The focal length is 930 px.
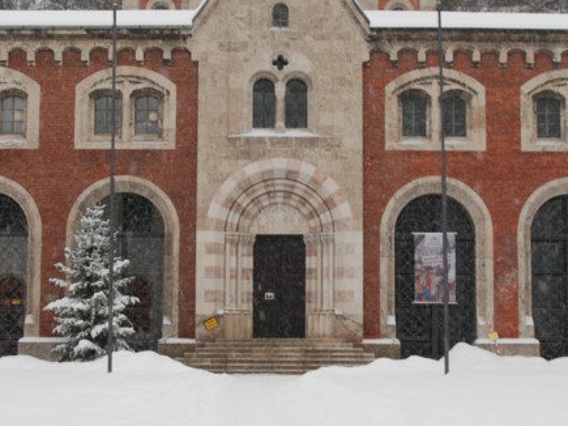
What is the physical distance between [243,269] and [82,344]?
5.02 m

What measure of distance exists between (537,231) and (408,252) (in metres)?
3.82

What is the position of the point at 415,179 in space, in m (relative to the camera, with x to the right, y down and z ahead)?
(3.78, -0.96, 26.51)

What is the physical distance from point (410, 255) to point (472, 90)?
5119 mm

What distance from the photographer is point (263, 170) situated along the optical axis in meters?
26.2

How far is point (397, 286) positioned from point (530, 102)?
261 inches

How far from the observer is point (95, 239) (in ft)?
80.5

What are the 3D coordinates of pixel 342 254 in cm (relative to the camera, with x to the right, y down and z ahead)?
(165, 115, 2600)

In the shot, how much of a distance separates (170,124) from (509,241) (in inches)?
404

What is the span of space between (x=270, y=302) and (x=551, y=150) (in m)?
9.20

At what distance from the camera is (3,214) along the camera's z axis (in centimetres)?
2673

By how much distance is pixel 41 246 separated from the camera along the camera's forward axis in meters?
26.3

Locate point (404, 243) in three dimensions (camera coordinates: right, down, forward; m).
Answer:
(3.44, 0.87, 26.51)

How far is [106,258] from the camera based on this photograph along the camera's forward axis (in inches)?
982

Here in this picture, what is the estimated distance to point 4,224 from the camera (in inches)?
1053

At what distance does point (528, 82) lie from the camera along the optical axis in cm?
2688

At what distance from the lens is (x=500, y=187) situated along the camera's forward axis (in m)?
26.6

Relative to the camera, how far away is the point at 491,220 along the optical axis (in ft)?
86.6
